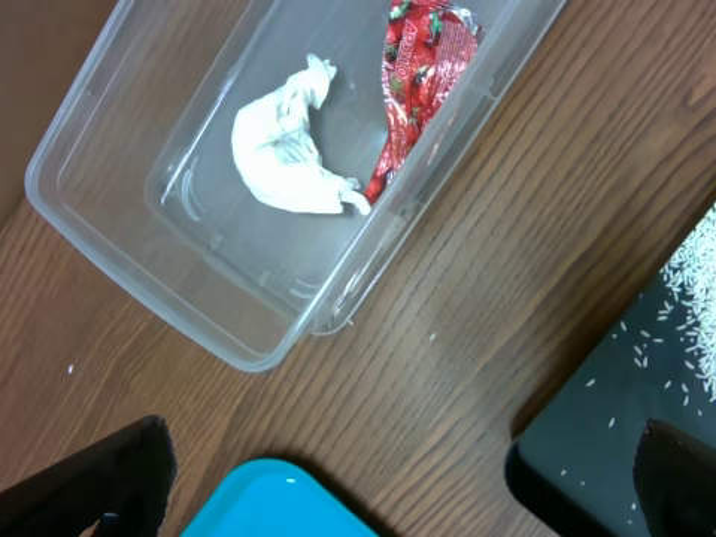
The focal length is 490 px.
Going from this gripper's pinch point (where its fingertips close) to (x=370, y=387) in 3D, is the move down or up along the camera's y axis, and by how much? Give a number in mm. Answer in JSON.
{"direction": "down", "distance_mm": 49}

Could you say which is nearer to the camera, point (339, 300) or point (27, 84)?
point (339, 300)

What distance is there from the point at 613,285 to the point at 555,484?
137mm

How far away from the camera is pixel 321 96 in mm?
329

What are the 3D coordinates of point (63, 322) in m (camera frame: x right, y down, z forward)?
(-0.237, 0.044, 0.412)

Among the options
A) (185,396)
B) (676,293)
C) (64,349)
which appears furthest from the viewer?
(64,349)

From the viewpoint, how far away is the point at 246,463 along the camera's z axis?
0.350m

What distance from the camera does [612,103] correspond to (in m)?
0.297

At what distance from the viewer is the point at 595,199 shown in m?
0.301

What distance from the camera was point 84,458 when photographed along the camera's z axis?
3.04 inches

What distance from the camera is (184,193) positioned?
1.213 ft

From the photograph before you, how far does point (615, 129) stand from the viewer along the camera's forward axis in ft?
0.974

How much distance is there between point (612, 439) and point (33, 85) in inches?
18.72

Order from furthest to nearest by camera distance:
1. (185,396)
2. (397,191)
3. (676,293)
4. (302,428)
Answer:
(185,396)
(302,428)
(676,293)
(397,191)

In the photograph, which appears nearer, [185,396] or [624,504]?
[624,504]

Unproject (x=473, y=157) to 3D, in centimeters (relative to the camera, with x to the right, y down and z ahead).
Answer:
(7.9, -7.5, 32.1)

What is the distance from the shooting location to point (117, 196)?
0.330 meters

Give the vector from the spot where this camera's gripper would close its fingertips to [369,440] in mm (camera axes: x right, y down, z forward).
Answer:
(0, 88, 249)

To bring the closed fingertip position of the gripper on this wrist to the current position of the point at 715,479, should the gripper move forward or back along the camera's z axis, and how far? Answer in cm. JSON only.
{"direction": "back", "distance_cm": 2.8}

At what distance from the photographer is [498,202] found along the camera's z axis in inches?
12.49

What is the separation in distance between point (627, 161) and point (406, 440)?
0.780 feet

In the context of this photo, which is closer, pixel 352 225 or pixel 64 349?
pixel 352 225

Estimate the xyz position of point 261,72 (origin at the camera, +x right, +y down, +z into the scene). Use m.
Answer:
(-0.069, -0.143, 0.357)

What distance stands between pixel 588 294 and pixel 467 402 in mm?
108

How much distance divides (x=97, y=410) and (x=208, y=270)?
0.508ft

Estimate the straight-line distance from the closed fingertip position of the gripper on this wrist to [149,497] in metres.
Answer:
0.047

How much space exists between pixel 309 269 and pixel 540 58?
212 millimetres
